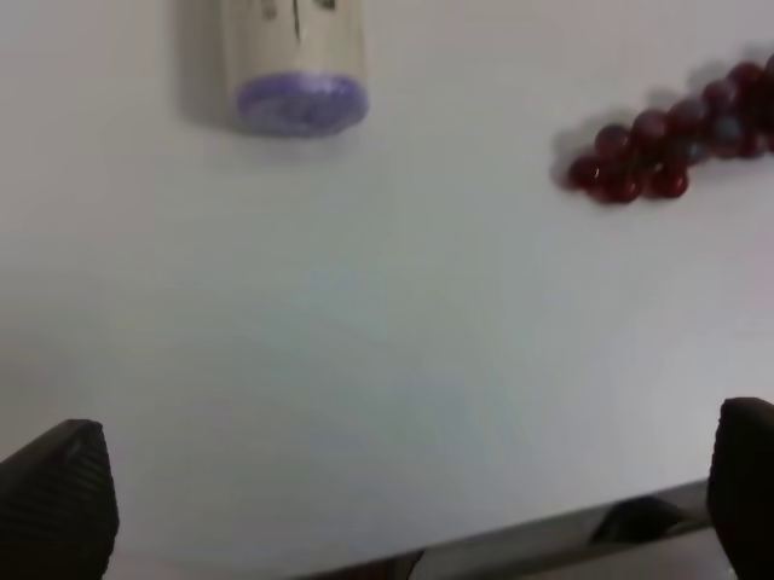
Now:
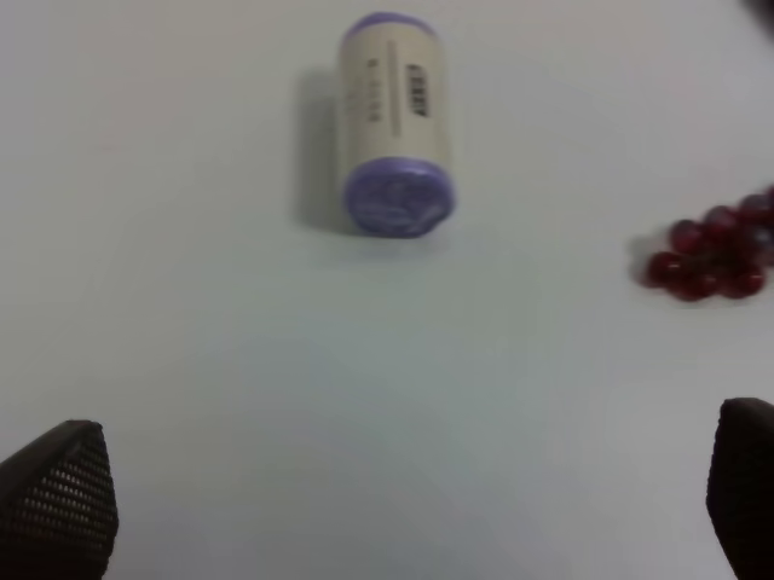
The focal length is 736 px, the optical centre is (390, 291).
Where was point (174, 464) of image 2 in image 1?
[78, 414]
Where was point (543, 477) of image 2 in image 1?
[458, 401]
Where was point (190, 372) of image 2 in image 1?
[79, 312]
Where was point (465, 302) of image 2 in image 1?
[380, 216]
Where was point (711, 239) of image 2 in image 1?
[640, 147]
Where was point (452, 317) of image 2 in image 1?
[367, 234]
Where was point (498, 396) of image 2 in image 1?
[416, 321]
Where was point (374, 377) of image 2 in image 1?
[285, 307]
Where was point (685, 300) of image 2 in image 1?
[608, 203]
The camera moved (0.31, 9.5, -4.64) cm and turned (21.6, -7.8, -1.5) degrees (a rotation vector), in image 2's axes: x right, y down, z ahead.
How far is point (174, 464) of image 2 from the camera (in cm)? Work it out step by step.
In image 1: (78, 414)
Lens distortion: small
With the camera's turn undone = (78, 414) rotated by (-21.6, 7.8, 1.5) degrees = (149, 711)
Parallax in y = 711 - 464 = 247 px
Pixels from centre = 711 - 291 = 420 px
Depth = (focal length * move down - pixels from centre * move ahead) / parallax = (736 * 9.5 - 420 * (-4.64)) / 247 = (6992 - (-1948.8)) / 247 = 8940.8 / 247 = 36.2 cm
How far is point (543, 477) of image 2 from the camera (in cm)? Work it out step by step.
In image 1: (458, 401)
Lens distortion: small
With the camera's turn undone = (458, 401) rotated by (-21.6, 7.8, 1.5) degrees = (572, 729)
Parallax in y = 729 - 477 = 252 px
Pixels from centre = 729 - 291 = 438 px
Depth = (focal length * move down - pixels from centre * move ahead) / parallax = (736 * 9.5 - 438 * (-4.64)) / 252 = (6992 - (-2032.32)) / 252 = 9024.32 / 252 = 35.8 cm
